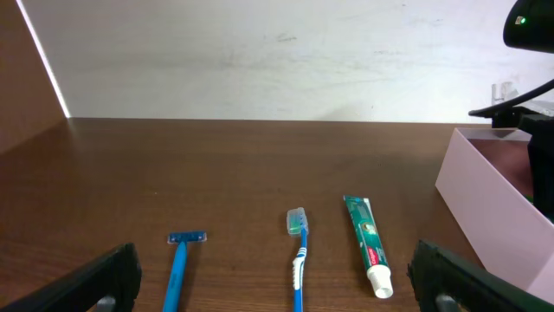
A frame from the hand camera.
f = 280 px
Q1. If this photo were rotated 360 degrees, which side would the toothpaste tube be on, left or right?
A1. right

Q2. In the picture, is moving to the toothpaste tube from the centre a move towards or away from the right edge?
A2. towards

